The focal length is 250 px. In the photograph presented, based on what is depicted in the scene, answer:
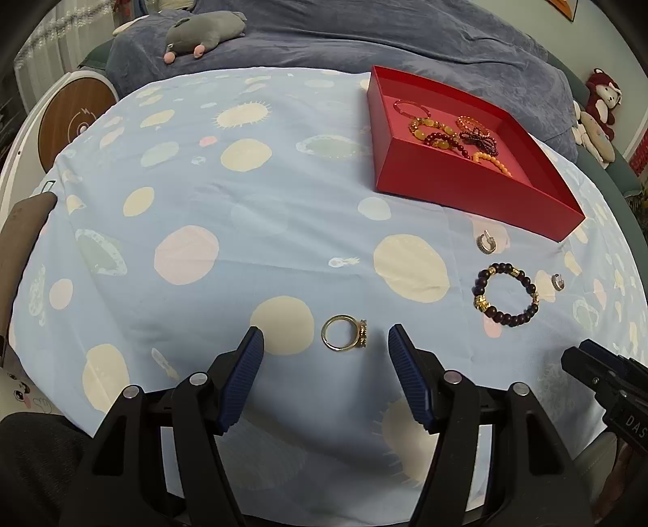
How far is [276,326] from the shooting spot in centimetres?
12.9

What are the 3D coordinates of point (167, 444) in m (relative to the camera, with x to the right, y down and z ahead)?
(-0.083, 0.096, 0.085)

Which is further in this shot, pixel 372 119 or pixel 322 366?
pixel 372 119

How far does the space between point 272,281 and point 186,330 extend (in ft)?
0.19

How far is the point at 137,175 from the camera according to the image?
0.598ft

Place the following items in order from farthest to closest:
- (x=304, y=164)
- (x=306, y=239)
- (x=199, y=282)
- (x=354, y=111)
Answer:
(x=354, y=111)
(x=304, y=164)
(x=306, y=239)
(x=199, y=282)

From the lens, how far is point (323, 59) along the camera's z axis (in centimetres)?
63.6

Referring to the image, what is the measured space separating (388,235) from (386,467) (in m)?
0.14

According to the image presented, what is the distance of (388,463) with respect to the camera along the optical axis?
0.09m

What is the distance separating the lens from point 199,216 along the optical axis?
0.531 feet

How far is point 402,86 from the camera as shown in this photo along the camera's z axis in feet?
0.95

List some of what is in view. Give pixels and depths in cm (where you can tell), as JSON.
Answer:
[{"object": "grey plush toy", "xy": [202, 34]}, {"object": "blue bed", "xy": [364, 36]}, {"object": "red tray", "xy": [465, 188], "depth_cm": 16.7}, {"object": "round table", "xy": [227, 211], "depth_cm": 16.5}, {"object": "gold ring", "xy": [344, 333]}, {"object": "round wooden-topped stand", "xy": [77, 121]}]

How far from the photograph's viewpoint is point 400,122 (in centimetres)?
26.2

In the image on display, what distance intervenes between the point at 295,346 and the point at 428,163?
14.7 centimetres

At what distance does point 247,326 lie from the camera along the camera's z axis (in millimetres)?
127

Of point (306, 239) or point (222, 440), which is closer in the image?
point (222, 440)

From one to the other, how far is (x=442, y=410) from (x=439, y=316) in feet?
0.28

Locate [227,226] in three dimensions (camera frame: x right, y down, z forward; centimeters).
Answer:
(-6.6, -2.5, 15.9)
